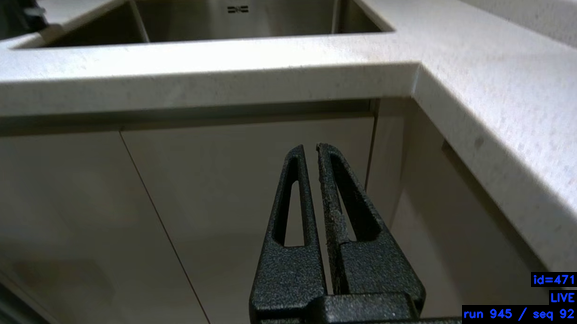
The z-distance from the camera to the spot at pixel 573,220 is fifteen centimetres.
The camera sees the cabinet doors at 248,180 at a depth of forty-three centimetres.
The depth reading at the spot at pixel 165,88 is thirty-two centimetres.
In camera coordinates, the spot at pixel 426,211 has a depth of thirty-seven centimetres.
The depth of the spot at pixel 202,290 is sixty-one centimetres.
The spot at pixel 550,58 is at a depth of thirty-one centimetres.
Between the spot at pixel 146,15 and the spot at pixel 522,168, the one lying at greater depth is the spot at pixel 146,15.
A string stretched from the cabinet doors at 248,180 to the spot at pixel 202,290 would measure thirty-one centimetres.
